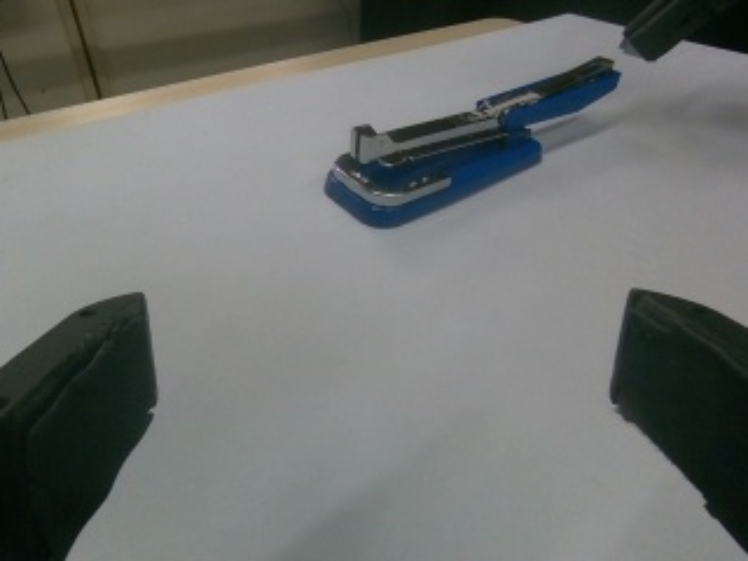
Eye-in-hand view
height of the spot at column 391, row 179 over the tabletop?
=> 1.8 centimeters
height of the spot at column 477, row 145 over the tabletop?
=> 1.9 centimeters
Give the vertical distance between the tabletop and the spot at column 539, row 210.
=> 0.0 centimeters
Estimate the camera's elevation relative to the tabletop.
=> 14.9 centimeters
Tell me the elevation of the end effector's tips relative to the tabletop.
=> 6.9 centimeters
